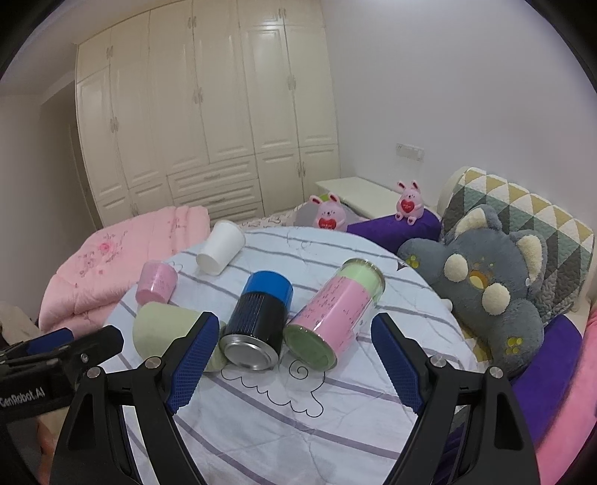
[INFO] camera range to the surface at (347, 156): 1.87 metres
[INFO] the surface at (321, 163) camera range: 2.01 metres
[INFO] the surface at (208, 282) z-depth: 0.38 metres
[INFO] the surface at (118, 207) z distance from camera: 1.60 metres
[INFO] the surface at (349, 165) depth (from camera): 1.90 metres
